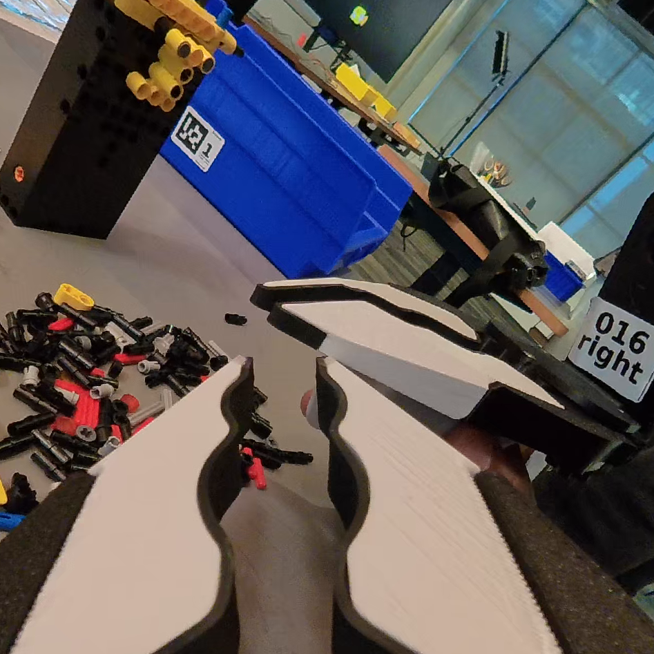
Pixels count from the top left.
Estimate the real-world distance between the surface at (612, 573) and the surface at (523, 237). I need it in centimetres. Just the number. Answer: 96.9
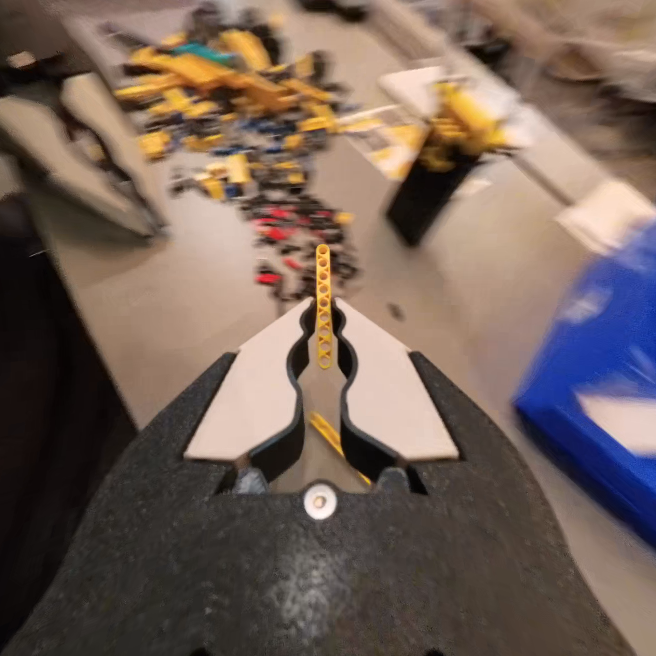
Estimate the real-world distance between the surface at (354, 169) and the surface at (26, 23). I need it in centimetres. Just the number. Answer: 27.6
